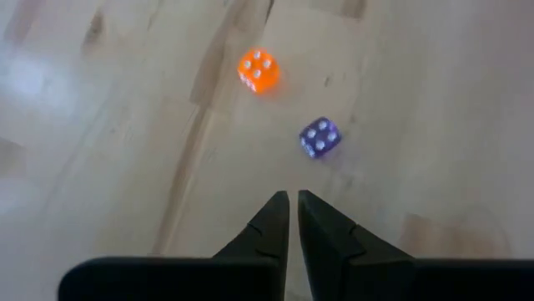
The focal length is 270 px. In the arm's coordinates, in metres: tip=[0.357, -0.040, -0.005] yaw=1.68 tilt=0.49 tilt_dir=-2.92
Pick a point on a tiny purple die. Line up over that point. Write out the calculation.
Tiny purple die: pixel (319, 138)
Spot straight below the gripper: (293, 199)
Offset right in the picture ~ 0.011 m
Offset up in the picture ~ 0.025 m
Picture right, in the arm's axes = (cos(yaw), sin(yaw)) = (cos(1.68), sin(1.68)) = (-0.109, 0.994)
Picture up, in the arm's axes = (-sin(yaw), cos(yaw)) = (-0.994, -0.109)
Move = offset right * picture right + offset up * picture up = 0.011 * (-0.109, 0.994) + 0.025 * (-0.994, -0.109) = (-0.026, 0.008) m
New position = tip + move = (0.357, -0.040) + (-0.026, 0.008) = (0.331, -0.032) m
Distance to move = sqrt((-0.026)**2 + 0.008**2) = 0.027 m
Lined up before moving (within 0.02 m)? 0.027 >= 0.02, so no
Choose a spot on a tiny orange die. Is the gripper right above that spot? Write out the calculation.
Tiny orange die: pixel (257, 70)
Spot straight below the gripper: (293, 199)
Offset right in the picture ~ -0.014 m
Offset up in the picture ~ 0.054 m
Picture right, in the arm's axes = (cos(yaw), sin(yaw)) = (cos(1.68), sin(1.68)) = (-0.109, 0.994)
Picture up, in the arm's axes = (-sin(yaw), cos(yaw)) = (-0.994, -0.109)
Move = offset right * picture right + offset up * picture up = -0.014 * (-0.109, 0.994) + 0.054 * (-0.994, -0.109) = (-0.052, -0.020) m
New position = tip + move = (0.357, -0.040) + (-0.052, -0.020) = (0.305, -0.060) m
Distance to move = sqrt((-0.052)**2 + (-0.020)**2) = 0.056 m
Lined up (within 0.02 m)? 0.056 >= 0.02, so no
